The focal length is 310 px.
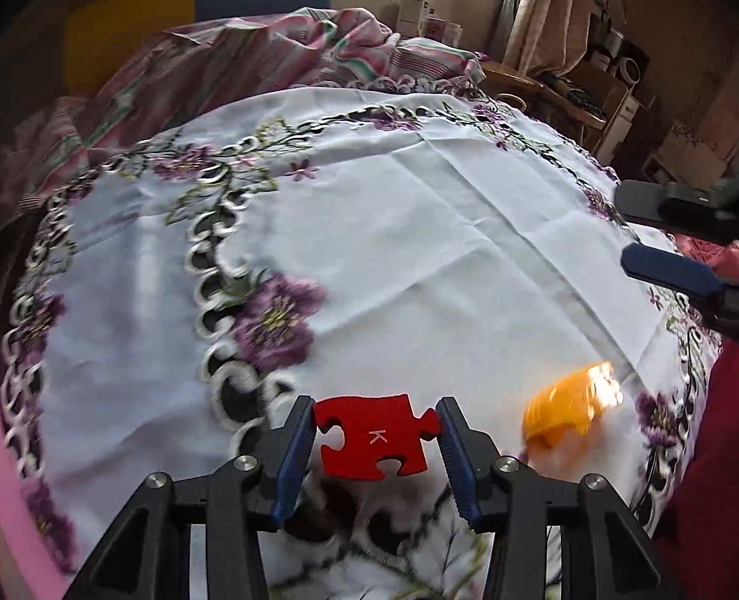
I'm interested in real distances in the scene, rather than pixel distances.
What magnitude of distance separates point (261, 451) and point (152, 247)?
0.179 meters

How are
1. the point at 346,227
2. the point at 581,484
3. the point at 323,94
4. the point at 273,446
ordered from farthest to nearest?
the point at 323,94, the point at 346,227, the point at 273,446, the point at 581,484

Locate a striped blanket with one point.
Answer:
(255,63)

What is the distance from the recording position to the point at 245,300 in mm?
167

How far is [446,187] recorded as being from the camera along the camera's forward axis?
26.0 centimetres

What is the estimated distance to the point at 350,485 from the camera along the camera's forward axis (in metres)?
0.116

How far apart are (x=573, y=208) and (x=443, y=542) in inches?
13.59

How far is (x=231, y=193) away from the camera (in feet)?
0.732

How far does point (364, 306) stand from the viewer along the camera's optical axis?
0.174 metres

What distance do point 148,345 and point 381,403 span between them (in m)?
0.131

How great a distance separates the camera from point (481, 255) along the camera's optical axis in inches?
8.40

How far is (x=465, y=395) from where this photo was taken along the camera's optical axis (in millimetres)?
148

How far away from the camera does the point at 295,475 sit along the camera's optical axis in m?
0.079

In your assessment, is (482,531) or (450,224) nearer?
(482,531)

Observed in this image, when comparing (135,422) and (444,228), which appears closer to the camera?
(135,422)

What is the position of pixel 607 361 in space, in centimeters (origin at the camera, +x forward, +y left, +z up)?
(16.9, -16.7, -4.0)

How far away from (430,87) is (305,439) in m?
0.538

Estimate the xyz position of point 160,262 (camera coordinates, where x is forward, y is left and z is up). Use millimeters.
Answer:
(175, 141, 28)

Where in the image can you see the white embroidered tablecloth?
(402, 251)
